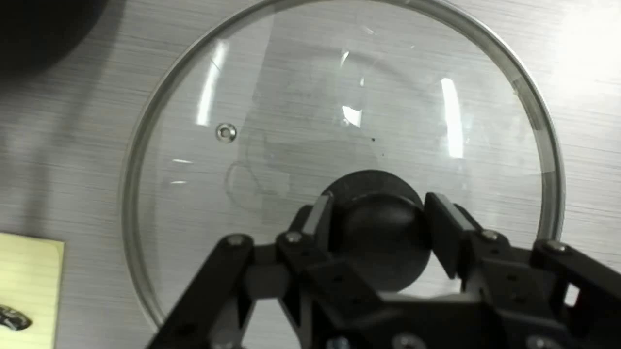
- What's the spatial distance between the surface at <464, 183> and the surface at <525, 258>? Roughly is fine.
- 17 cm
- What's the spatial distance between the surface at <84, 247> and the surface at <524, 200>? Roughly is fine.
- 35 cm
- What's the spatial distance between the surface at <151, 198> and the surface at <51, 205>? Roughly is fine.
- 7 cm
- Compared with the surface at <51, 205>, is the surface at <525, 258> closer to the camera?
- Yep
- What distance is the surface at <84, 247> from the camera at? Roughly is fine.
- 28 cm
- Tell me the distance from the viewpoint to the surface at <524, 200>. Roughly is fine.
- 29 cm
